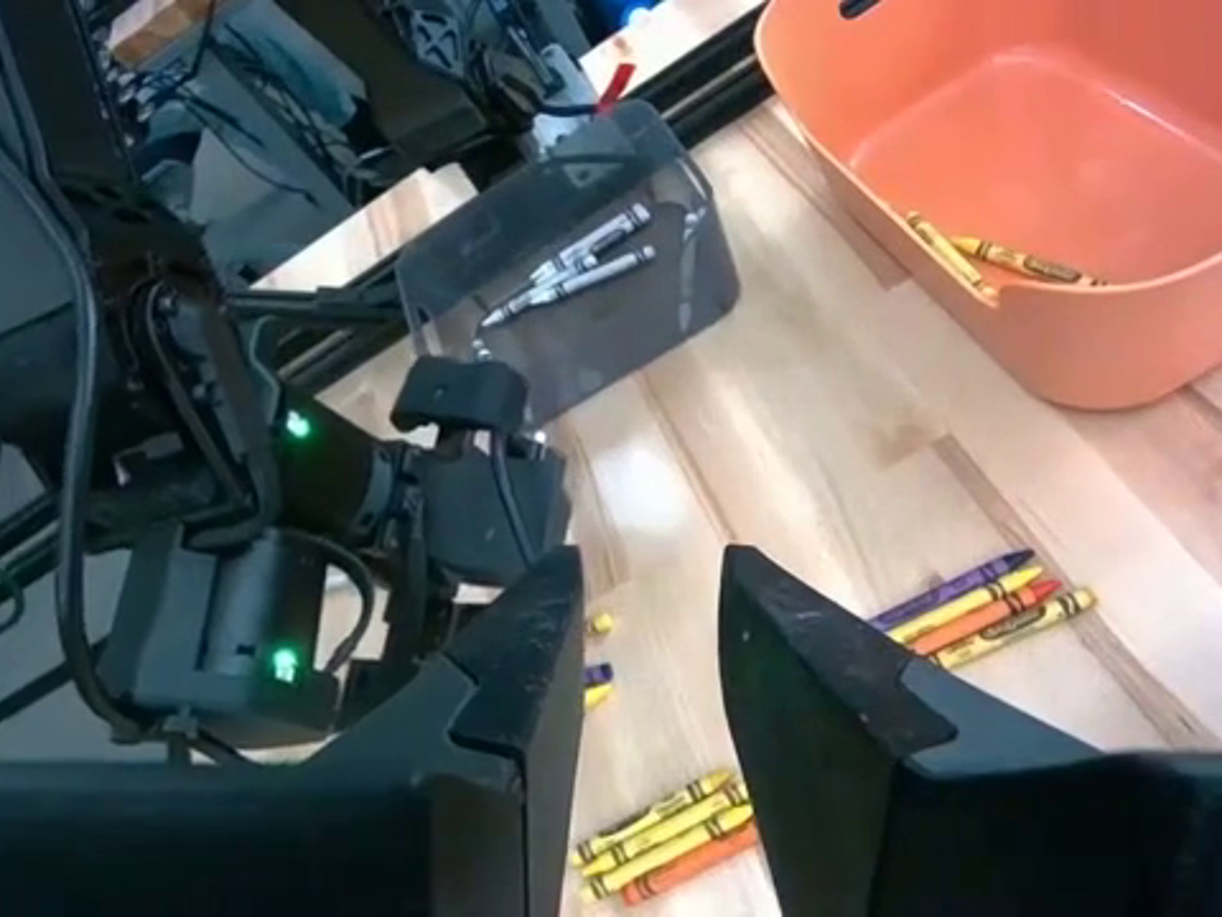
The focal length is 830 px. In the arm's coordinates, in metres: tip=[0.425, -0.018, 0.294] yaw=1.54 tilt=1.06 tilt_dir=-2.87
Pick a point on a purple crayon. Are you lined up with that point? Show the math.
Purple crayon: at (1009, 561)
Going straight down, the gripper lands at: (969, 886)
Gap right in the picture ~ 0.049 m
Gap up in the picture ~ 0.125 m
Picture right, in the arm's axes = (cos(yaw), sin(yaw)) = (cos(1.54), sin(1.54)) = (0.031, 1.000)
Picture up, in the arm's axes = (-sin(yaw), cos(yaw)) = (-1.000, 0.031)
Move = gap right * picture right + gap up * picture up = 0.049 * (0.031, 1.000) + 0.125 * (-1.000, 0.031) = (-0.123, 0.053) m
Goal = tip + move = (0.425, -0.018) + (-0.123, 0.053) = (0.302, 0.035) m
Length of the move = sqrt((-0.123)**2 + 0.053**2) = 0.134 m
Lined up (within 0.02 m)? 0.134 >= 0.02, so no
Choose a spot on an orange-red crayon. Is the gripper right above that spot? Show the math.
Orange-red crayon: at (986, 615)
Going straight down, the gripper lands at: (969, 886)
Gap right in the picture ~ 0.034 m
Gap up in the picture ~ 0.101 m
Picture right, in the arm's axes = (cos(yaw), sin(yaw)) = (cos(1.54), sin(1.54)) = (0.031, 1.000)
Picture up, in the arm's axes = (-sin(yaw), cos(yaw)) = (-1.000, 0.031)
Move = gap right * picture right + gap up * picture up = 0.034 * (0.031, 1.000) + 0.101 * (-1.000, 0.031) = (-0.100, 0.037) m
Goal = tip + move = (0.425, -0.018) + (-0.100, 0.037) = (0.325, 0.019) m
Length of the move = sqrt((-0.100)**2 + 0.037**2) = 0.107 m
Lined up (within 0.02 m)? 0.107 >= 0.02, so no
